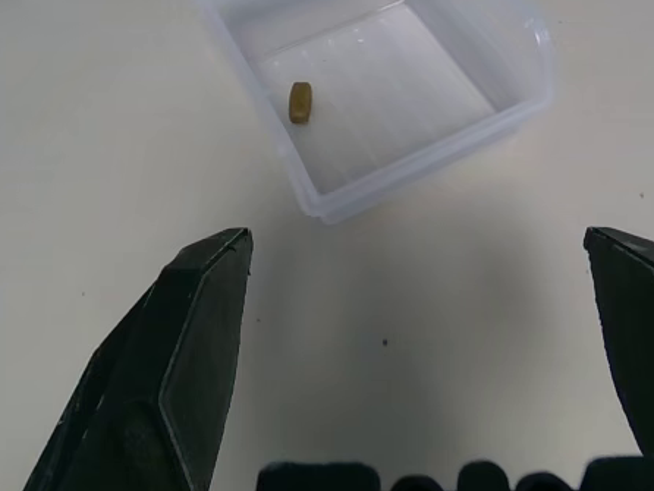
Roughly how far is the surface at <141, 422> from the surface at <653, 400> in the actual scene?
Answer:
about 78mm
So which is further, the surface at <145, 399> or the surface at <590, 309>?
Answer:
the surface at <590, 309>
From this vantage point, how far off is the surface at <203, 428>?
Answer:
about 93mm
What's the straight distance from the surface at <648, 339> over to the surface at <203, 428>?
Answer:
about 74mm
